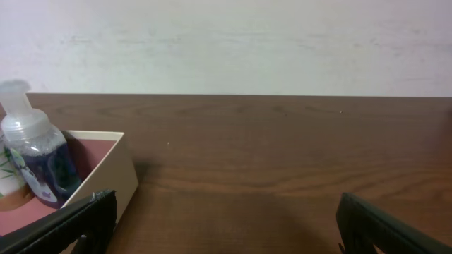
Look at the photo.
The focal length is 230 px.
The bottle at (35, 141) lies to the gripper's left.
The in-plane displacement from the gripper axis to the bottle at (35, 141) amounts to 21cm to the left and 5cm down.
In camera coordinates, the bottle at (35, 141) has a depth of 25cm.
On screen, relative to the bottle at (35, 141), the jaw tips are lower.
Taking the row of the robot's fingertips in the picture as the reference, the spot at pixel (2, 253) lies below it.
